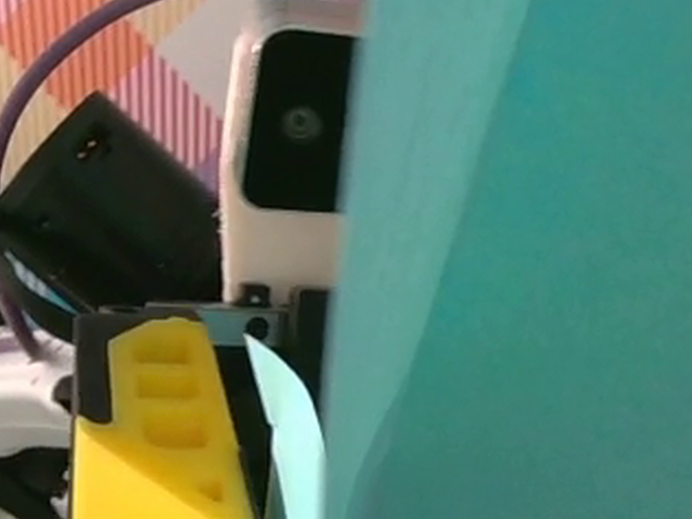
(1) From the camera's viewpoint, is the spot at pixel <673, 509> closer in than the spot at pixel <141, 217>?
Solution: yes
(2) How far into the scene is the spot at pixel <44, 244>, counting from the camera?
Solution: 25.3 centimeters
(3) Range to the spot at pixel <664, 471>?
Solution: 16.3 centimeters
